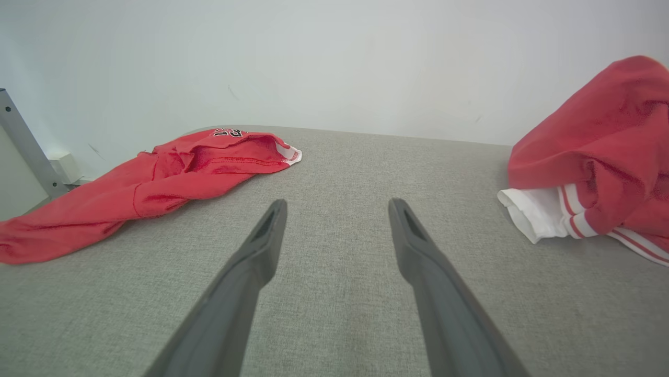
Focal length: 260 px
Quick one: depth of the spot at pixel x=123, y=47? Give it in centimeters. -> 56.7 centimeters.
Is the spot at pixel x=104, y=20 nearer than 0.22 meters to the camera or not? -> No.
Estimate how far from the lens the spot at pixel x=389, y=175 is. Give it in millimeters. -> 319 millimeters.
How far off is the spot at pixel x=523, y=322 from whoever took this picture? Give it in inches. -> 7.0 inches.
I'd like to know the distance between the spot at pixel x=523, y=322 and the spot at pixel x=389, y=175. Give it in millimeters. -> 199 millimeters.
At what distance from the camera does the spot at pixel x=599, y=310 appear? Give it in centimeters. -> 18.3 centimeters.
